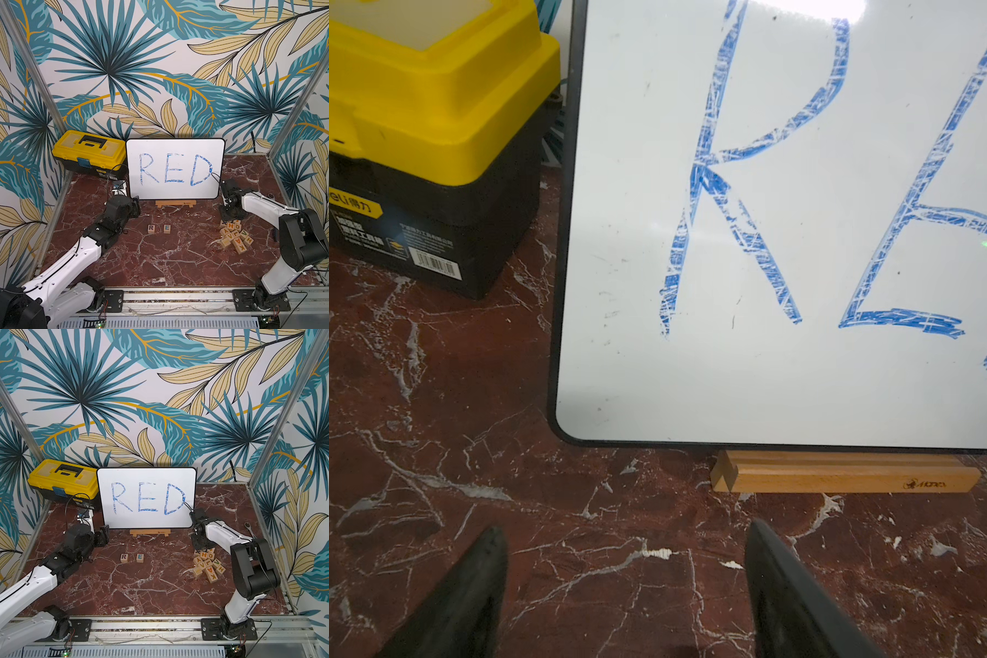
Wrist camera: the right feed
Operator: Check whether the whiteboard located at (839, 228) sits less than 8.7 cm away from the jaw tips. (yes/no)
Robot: no
